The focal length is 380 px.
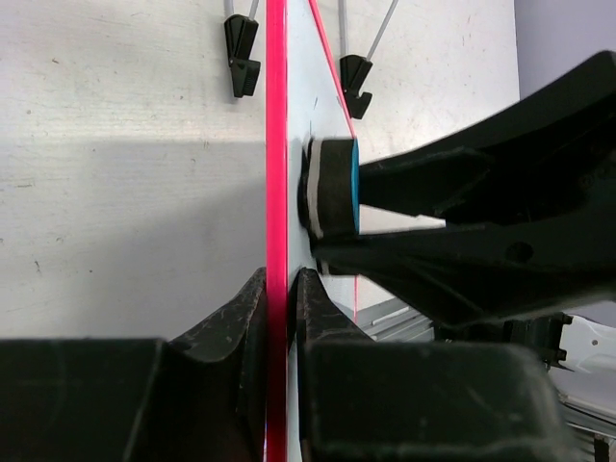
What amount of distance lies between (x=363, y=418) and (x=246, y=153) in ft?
1.179

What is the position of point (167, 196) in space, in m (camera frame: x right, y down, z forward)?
(-0.115, -0.033, 0.327)

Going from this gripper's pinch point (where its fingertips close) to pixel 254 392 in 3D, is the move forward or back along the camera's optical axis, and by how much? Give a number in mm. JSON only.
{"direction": "back", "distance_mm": 71}

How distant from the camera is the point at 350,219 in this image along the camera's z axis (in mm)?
153

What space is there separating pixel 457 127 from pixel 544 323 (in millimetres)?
312

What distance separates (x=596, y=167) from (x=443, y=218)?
73 millimetres

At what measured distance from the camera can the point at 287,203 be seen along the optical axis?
4.80 inches

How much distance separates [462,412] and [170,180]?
1.081 feet

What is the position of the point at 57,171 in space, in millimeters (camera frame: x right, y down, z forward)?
(-181, -47, 278)

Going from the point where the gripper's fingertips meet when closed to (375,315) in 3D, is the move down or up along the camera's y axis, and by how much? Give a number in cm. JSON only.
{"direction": "down", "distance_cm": 8.8}

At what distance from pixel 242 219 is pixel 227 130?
0.086m

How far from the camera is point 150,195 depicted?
31.8cm

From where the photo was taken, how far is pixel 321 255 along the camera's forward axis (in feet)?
0.546

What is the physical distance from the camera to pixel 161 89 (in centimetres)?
32.2

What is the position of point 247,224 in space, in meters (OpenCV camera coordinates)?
(-0.052, -0.010, 0.374)

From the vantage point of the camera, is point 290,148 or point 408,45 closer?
point 290,148

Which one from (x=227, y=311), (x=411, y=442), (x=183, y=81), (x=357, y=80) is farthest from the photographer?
(x=357, y=80)

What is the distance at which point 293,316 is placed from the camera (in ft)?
0.413

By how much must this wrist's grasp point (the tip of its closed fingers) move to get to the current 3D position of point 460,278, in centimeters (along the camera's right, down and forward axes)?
(7.2, 0.2, 0.9)

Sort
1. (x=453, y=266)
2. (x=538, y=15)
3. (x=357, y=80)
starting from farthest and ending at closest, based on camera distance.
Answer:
(x=538, y=15) → (x=357, y=80) → (x=453, y=266)

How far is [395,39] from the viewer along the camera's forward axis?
0.502 metres

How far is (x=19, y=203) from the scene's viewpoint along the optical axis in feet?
0.869

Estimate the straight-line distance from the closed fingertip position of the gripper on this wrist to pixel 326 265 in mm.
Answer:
32

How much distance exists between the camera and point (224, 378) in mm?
51

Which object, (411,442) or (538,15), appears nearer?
(411,442)

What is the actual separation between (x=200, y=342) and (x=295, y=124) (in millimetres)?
87

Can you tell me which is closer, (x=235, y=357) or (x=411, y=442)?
(x=411, y=442)
